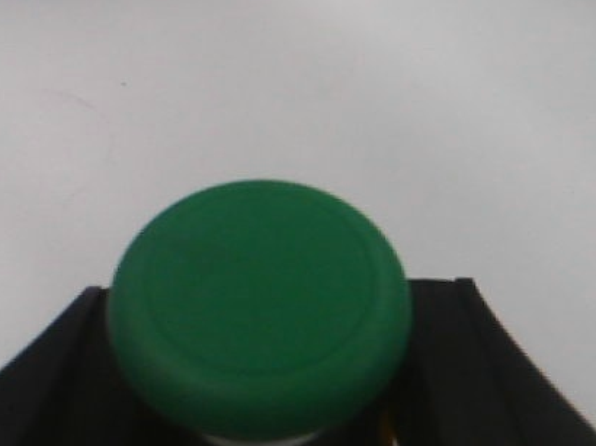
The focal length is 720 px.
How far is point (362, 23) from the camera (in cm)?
27.4
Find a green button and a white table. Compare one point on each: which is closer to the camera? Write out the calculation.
Green button: pixel (262, 304), depth ≈ 8.3 cm
White table: pixel (310, 51), depth ≈ 25.8 cm
Depths: 8.3 < 25.8
Closer to the camera: green button
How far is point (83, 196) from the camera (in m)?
0.197
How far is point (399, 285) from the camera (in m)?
0.087
